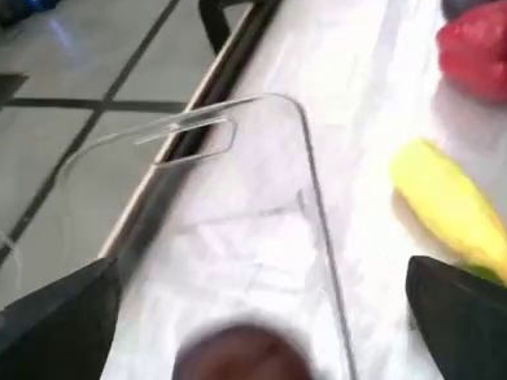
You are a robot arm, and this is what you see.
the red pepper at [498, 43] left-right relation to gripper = Right.
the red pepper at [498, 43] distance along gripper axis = 0.222 m.
